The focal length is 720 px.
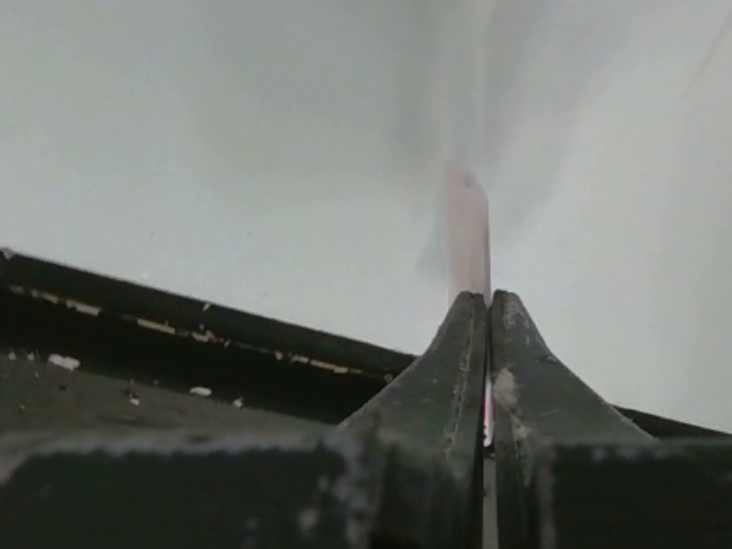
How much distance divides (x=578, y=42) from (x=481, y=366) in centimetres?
8.7

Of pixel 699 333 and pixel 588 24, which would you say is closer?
pixel 588 24

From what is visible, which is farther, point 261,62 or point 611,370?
point 611,370

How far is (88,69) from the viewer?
6.61 inches

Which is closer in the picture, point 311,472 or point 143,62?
point 311,472

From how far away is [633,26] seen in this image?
5.84 inches

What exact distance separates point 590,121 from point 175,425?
145mm

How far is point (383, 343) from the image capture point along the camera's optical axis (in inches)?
7.98

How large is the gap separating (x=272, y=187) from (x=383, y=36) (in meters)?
0.046

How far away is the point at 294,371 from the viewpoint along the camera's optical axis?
0.705 feet

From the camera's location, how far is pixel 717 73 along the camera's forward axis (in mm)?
152

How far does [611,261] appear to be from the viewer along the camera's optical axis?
0.182 metres

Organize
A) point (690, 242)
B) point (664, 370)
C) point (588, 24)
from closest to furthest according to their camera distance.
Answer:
point (588, 24), point (690, 242), point (664, 370)

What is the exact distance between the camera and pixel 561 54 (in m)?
0.154

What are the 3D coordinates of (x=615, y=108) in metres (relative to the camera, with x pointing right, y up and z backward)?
(0.058, 0.039, -0.159)

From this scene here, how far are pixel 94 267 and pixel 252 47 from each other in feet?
0.242

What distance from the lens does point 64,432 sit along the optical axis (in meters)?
0.228

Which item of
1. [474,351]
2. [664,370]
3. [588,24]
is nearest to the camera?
[474,351]

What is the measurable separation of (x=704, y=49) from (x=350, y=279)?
10.4 cm

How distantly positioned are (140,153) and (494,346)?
106 millimetres

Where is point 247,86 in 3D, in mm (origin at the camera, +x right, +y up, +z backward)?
(-26, 42, -166)

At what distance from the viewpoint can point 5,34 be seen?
166mm

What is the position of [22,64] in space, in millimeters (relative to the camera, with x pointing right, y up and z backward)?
(-74, 46, -169)
